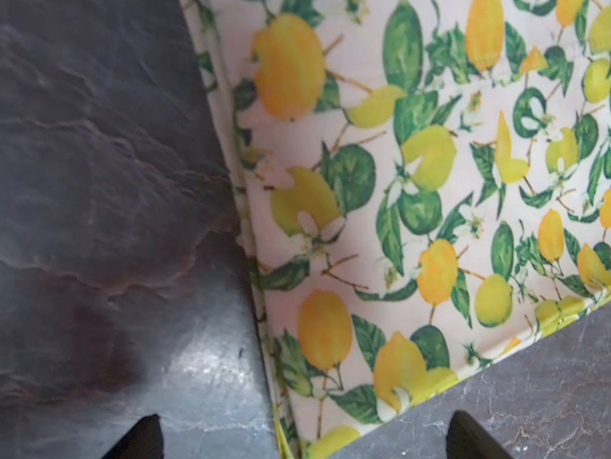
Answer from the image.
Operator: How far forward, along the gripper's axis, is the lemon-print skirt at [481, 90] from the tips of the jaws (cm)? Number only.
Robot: 7
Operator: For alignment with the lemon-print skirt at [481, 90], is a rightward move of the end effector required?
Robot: Yes
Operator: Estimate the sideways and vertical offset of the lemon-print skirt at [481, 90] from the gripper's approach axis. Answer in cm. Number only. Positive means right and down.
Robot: [7, -7]
